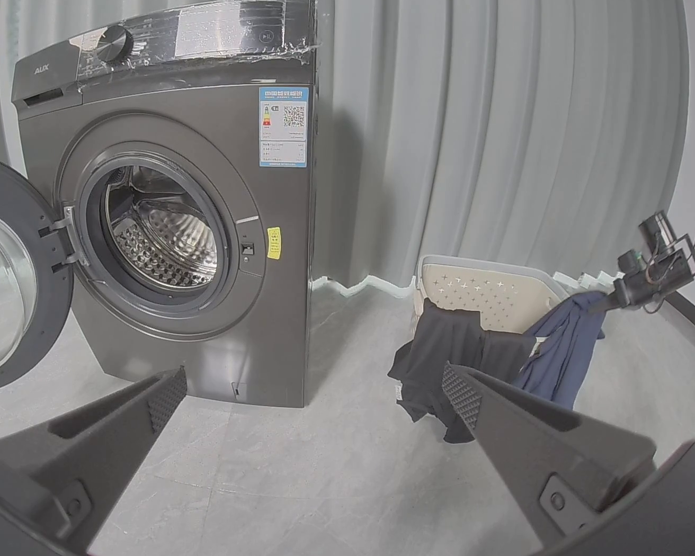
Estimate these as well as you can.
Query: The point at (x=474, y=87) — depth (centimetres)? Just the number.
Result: 78.3
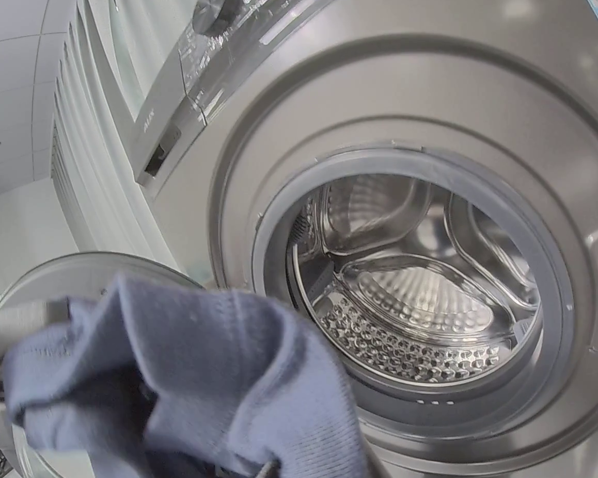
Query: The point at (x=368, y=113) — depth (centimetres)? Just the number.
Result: 18.4
